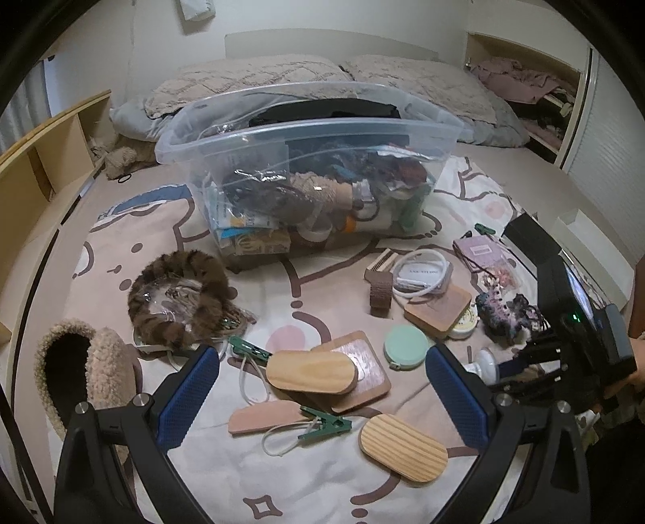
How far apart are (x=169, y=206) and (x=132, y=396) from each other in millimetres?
352

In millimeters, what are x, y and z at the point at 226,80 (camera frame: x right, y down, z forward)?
(-288, -602, 541)

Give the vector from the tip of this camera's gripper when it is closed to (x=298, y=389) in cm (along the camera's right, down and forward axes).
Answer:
(-1.9, 6.7, 7.5)

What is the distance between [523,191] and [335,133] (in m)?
0.725

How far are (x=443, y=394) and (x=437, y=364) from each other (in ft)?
0.046

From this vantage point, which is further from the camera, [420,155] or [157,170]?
[157,170]

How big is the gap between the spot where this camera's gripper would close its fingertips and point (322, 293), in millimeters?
179

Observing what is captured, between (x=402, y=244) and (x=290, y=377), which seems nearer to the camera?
(x=290, y=377)

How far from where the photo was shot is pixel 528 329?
25.5 centimetres

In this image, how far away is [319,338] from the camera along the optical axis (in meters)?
0.269

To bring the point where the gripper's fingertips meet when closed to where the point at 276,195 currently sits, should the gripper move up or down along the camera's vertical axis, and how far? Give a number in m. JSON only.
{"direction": "up", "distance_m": 0.125}

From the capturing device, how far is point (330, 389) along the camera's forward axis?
19.8 centimetres

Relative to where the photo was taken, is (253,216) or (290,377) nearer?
(290,377)

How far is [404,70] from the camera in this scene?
68.1 cm

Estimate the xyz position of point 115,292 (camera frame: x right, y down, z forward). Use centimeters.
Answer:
(-31.5, 2.5, 28.4)

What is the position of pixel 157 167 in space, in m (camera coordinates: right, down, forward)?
(-0.482, -0.322, 0.568)

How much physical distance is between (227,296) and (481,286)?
1.174 feet

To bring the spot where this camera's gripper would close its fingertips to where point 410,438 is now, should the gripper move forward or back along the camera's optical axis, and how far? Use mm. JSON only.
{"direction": "forward", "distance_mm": 45}

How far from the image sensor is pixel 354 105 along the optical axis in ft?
1.098

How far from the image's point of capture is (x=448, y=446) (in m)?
0.178

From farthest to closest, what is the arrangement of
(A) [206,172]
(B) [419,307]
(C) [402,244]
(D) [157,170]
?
(D) [157,170] → (C) [402,244] → (B) [419,307] → (A) [206,172]

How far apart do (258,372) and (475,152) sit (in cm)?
96.5

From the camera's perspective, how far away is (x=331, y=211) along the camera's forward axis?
1.001 ft

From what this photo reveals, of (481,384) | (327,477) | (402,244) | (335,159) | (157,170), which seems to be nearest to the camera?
(481,384)

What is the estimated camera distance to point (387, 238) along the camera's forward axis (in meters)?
0.382

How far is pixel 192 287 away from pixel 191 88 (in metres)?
0.650

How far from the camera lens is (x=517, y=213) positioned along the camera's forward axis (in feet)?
1.389
